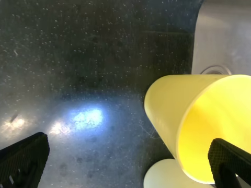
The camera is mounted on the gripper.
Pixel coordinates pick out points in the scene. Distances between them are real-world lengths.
the point at (234,37) to the point at (155,31) dist ... 10.6 centimetres
the point at (52,69) ↔ the point at (219,47) distance ... 19.1 centimetres
the point at (219,47) depth (from camera) ... 20.7 centimetres
camera distance difference the point at (213,40) vs the point at (52,69) ... 4.9 centimetres
depth at the point at (155,31) ... 17.9 centimetres
